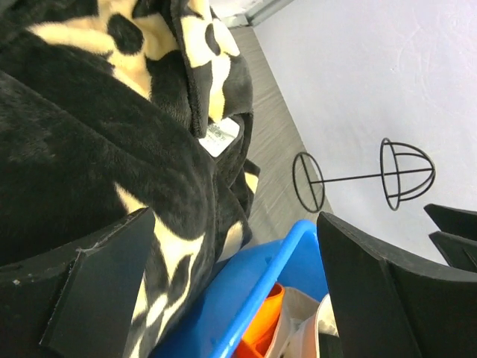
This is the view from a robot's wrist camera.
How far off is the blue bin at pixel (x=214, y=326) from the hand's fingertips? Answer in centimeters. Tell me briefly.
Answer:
Close to 16.7 cm.
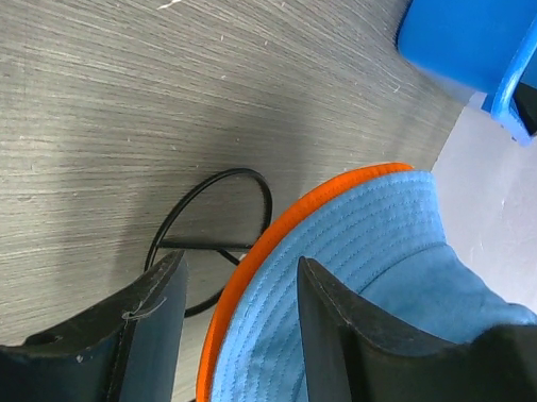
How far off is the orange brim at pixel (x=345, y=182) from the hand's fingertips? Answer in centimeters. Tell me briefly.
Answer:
Close to 13.4 cm.
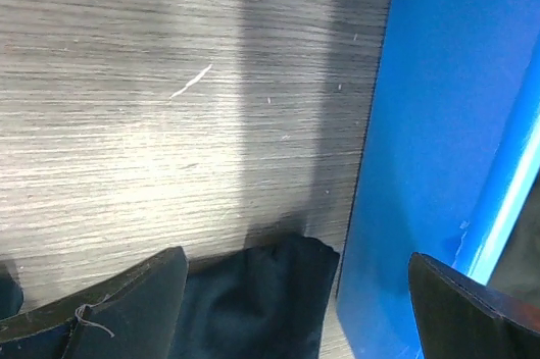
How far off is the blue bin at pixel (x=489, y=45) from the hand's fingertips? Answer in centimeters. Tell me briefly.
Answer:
Close to 10.3 cm.
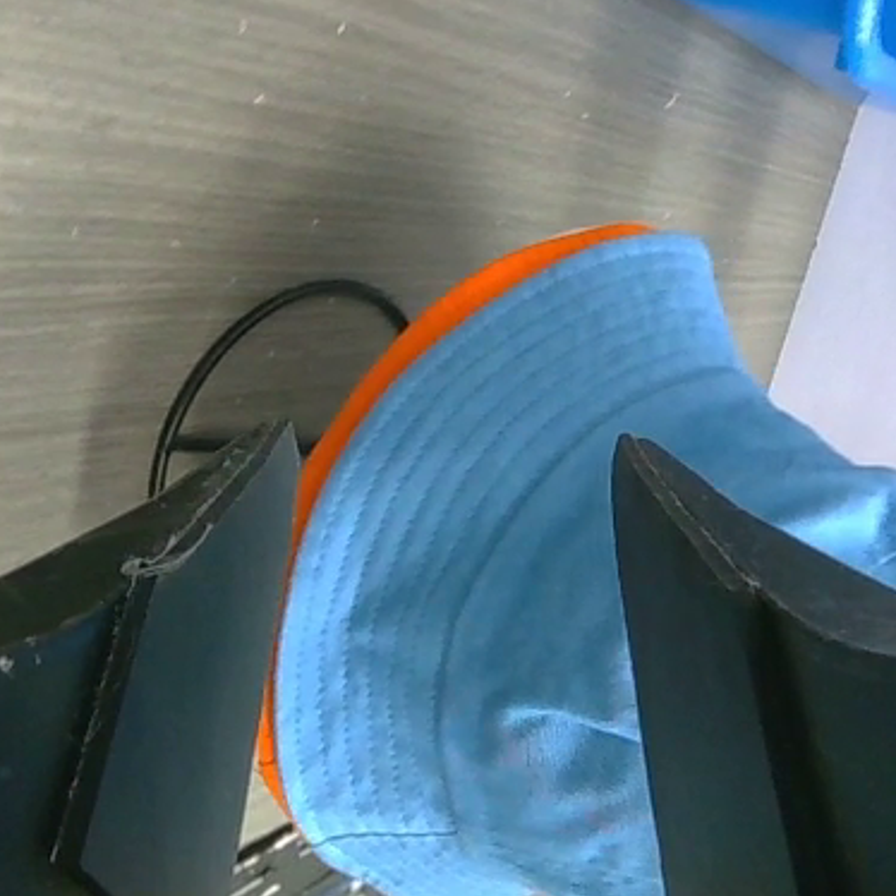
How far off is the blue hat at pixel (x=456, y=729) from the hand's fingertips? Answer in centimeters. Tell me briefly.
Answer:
Close to 13.3 cm.
